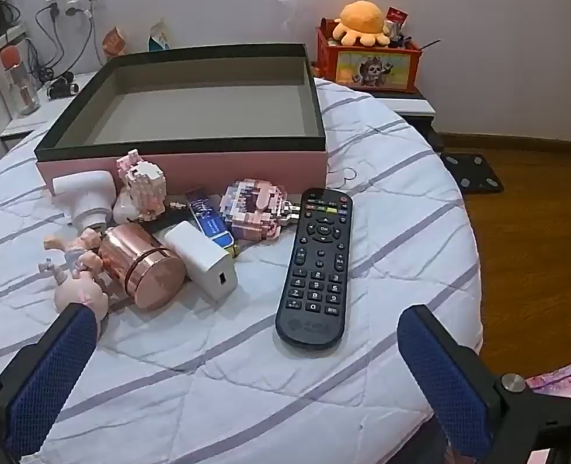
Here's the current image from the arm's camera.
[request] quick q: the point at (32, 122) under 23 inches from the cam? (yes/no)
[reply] no
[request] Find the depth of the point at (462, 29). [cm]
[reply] about 115.2 centimetres
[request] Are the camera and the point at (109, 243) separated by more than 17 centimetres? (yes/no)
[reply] yes
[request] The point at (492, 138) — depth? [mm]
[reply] about 1558 millimetres
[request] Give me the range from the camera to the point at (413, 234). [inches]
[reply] about 11.5 inches
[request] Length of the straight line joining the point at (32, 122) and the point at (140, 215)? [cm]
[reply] about 103.6 centimetres
